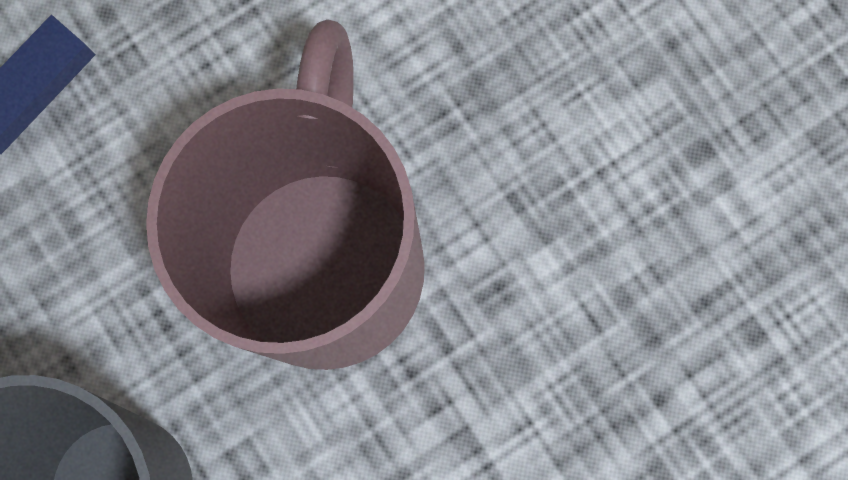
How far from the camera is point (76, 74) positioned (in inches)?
17.47

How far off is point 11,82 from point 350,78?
0.451ft

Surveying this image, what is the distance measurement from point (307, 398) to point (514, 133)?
0.425 feet

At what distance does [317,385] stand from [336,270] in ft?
0.14

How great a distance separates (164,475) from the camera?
0.35 m

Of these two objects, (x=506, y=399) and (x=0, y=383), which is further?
(x=506, y=399)

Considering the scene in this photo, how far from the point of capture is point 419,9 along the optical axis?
445 millimetres

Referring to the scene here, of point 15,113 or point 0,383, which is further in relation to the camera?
point 15,113

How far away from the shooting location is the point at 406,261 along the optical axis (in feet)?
1.04

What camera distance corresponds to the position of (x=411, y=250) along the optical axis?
0.32 metres

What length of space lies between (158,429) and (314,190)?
10.6cm

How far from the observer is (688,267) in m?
0.43

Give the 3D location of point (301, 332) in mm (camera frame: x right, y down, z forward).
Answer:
(-46, 35, 422)

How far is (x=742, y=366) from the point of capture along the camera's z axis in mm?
420

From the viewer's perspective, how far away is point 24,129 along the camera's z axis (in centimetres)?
44.1

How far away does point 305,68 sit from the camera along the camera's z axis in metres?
0.34

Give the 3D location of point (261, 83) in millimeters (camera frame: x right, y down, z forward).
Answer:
(-64, -62, 442)

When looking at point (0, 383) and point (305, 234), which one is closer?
point (0, 383)

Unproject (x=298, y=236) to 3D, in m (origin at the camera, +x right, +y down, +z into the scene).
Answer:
(-0.048, -0.001, 0.428)

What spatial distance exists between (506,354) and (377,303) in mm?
119
